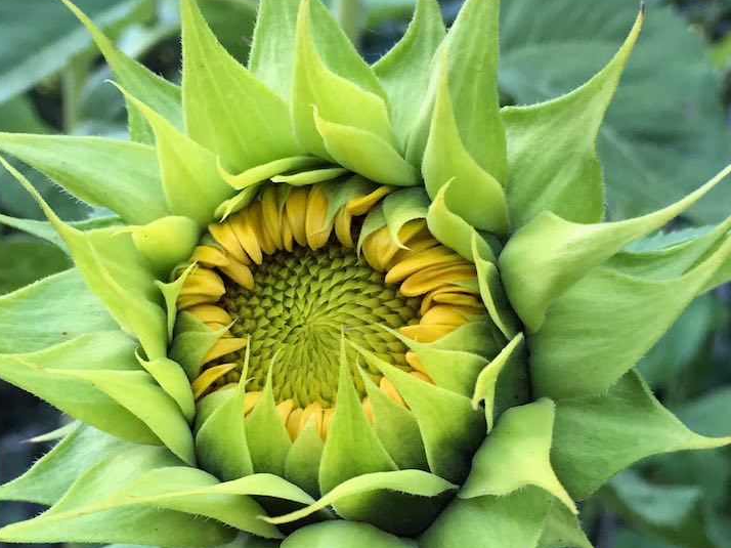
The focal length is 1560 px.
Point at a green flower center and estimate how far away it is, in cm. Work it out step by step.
Position in the image: (316, 321)
Edges: (232, 333), (419, 300)
Apparent size = sqrt((419 - 232)^2 + (333 - 300)^2) = 190 px
Physical size ≈ 3.0 cm
Depth = focal length * physical size / apparent size = 1560 * 3.0 / 190 = 24.6 cm
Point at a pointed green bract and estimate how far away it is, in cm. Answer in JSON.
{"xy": [480, 58], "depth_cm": 22.8}
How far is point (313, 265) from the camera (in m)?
0.254
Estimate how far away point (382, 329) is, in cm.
24.3
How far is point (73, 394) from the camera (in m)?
0.236
